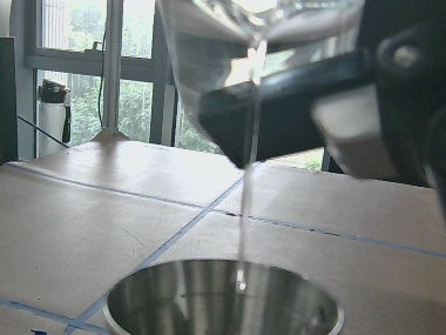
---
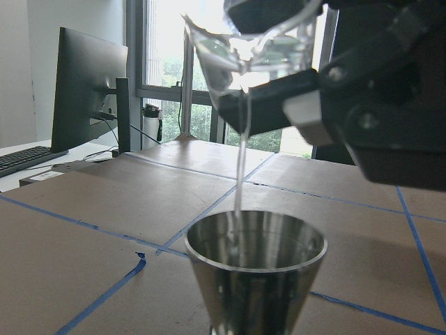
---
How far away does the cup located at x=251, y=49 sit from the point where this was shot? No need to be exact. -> 176 mm
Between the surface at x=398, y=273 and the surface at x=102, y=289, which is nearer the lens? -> The surface at x=102, y=289
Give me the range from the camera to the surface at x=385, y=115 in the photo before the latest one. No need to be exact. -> 130 mm
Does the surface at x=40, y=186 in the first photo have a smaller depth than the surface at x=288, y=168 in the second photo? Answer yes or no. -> Yes
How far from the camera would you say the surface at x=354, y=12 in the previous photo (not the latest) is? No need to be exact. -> 152 mm
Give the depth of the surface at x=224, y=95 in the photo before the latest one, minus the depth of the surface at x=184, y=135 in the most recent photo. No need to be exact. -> -1141 mm
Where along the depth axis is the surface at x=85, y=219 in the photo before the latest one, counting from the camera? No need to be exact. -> 775 mm
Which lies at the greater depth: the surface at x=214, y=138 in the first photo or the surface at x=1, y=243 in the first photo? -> The surface at x=1, y=243 in the first photo
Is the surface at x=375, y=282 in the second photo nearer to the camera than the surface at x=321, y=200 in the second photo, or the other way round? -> The surface at x=375, y=282 in the second photo
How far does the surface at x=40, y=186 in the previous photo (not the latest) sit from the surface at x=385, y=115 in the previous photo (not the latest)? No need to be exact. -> 844 mm
